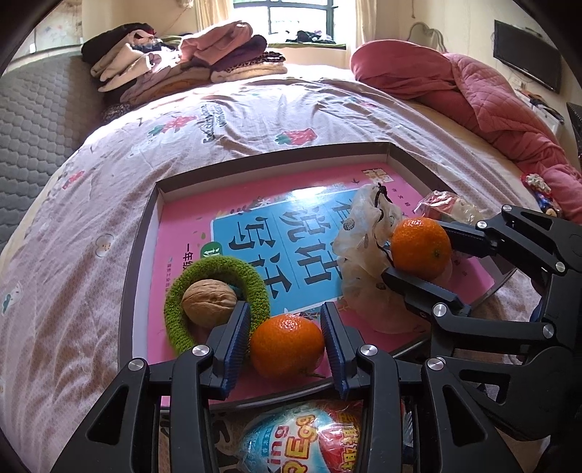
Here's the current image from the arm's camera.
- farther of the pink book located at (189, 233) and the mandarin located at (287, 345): the pink book
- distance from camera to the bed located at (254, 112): 402 mm
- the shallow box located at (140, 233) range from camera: 166 mm
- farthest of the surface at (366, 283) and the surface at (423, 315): the surface at (366, 283)
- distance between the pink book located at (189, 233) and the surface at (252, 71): 1023 mm
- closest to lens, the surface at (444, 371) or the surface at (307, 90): the surface at (444, 371)
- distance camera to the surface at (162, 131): 379 mm
